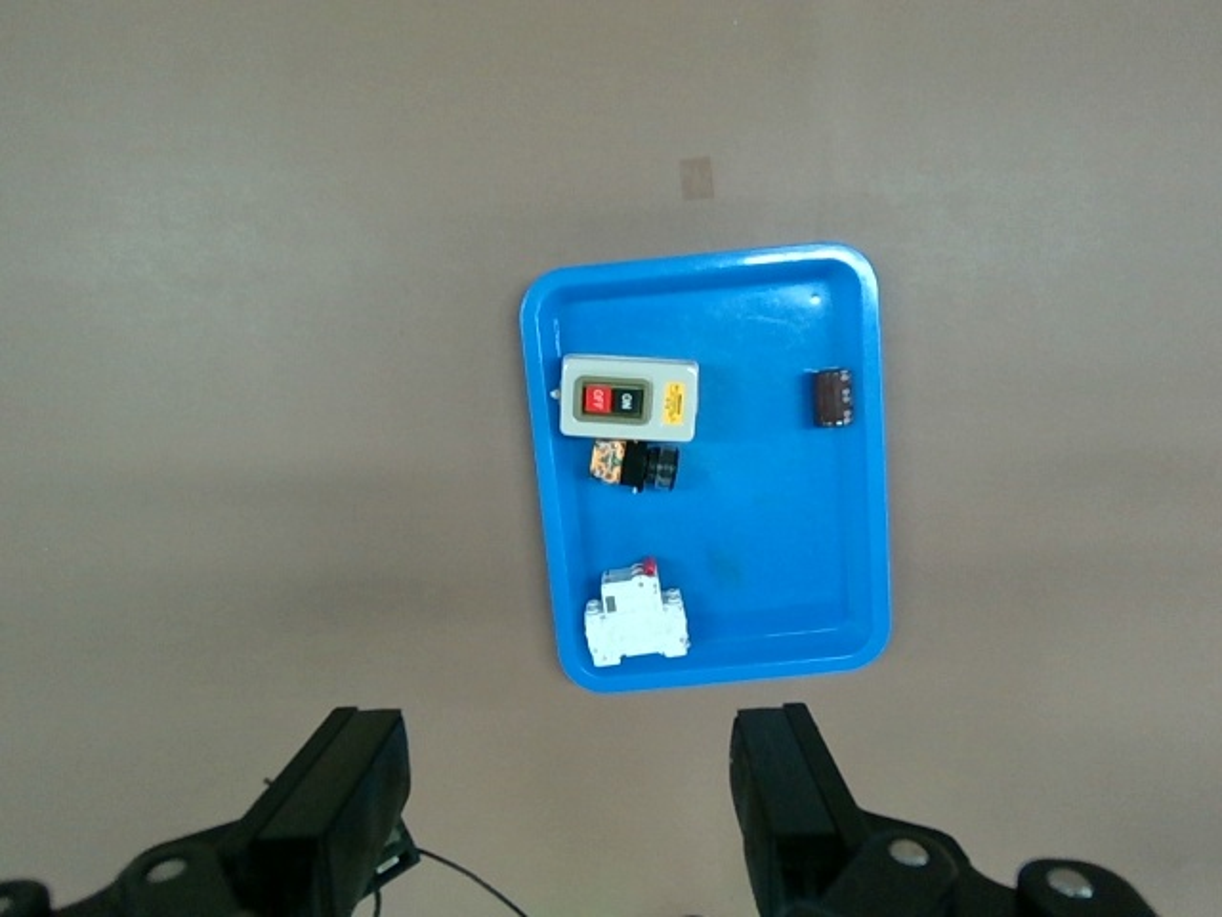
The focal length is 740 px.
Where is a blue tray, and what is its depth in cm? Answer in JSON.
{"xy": [770, 526], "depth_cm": 59.6}
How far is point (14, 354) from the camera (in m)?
0.575
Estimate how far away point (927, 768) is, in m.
0.635
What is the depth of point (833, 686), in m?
0.621
